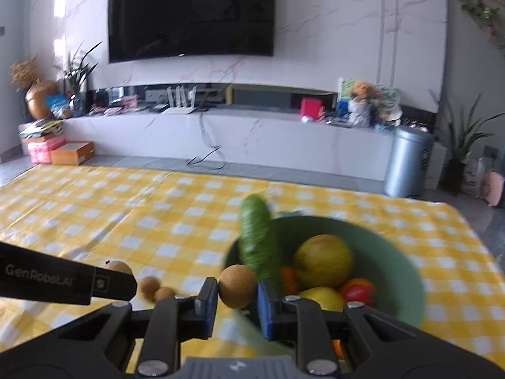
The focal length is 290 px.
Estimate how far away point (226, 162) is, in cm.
183.4
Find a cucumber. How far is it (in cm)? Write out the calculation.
Position in the image: (258, 250)
Edges: (238, 248), (276, 242)
Size in the image = sqrt((276 - 238)^2 + (248 - 242)^2) = 38 px
Real size: about 3.6 cm
Depth = focal length * real size / size in the image = 290 * 3.6 / 38 = 27.5 cm
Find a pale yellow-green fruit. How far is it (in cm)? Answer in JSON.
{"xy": [324, 260], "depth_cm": 28.5}
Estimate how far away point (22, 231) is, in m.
0.42
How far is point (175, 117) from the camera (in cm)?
175.4
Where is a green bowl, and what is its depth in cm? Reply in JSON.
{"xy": [380, 262], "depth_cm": 29.8}
